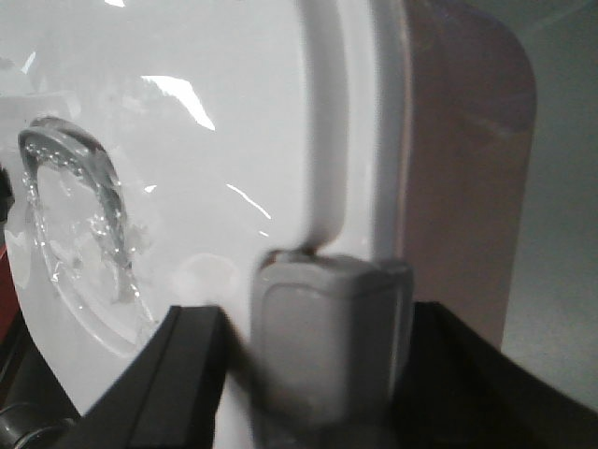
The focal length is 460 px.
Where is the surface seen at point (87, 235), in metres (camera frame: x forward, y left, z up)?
(0.149, 0.068, -0.008)

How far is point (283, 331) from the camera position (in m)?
0.087

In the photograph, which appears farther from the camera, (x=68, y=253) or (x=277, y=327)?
(x=68, y=253)

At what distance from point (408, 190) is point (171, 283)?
63 mm

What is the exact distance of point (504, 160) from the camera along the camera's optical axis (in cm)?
12.3

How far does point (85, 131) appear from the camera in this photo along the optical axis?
0.135 meters

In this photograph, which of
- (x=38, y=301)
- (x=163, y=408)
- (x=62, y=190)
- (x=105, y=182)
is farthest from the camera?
(x=38, y=301)

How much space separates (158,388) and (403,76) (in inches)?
2.69

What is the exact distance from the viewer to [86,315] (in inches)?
7.03

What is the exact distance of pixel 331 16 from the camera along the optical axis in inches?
3.28

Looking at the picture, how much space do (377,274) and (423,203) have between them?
24 mm

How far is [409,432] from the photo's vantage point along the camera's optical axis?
7.6 centimetres

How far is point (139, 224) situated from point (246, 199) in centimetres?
4.0

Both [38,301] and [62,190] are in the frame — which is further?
[38,301]

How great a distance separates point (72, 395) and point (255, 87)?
0.202 meters

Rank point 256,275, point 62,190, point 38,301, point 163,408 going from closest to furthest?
point 163,408 → point 256,275 → point 62,190 → point 38,301

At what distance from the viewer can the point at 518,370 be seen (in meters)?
0.080

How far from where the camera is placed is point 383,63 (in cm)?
8.3

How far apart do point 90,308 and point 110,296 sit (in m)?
0.031

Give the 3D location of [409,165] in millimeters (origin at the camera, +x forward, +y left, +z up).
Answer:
(89, -21, 8)

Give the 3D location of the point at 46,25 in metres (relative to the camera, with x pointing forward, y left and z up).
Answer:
(0.141, 0.076, 0.056)

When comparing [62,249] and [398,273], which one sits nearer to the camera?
[398,273]

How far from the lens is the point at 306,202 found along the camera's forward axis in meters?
0.087
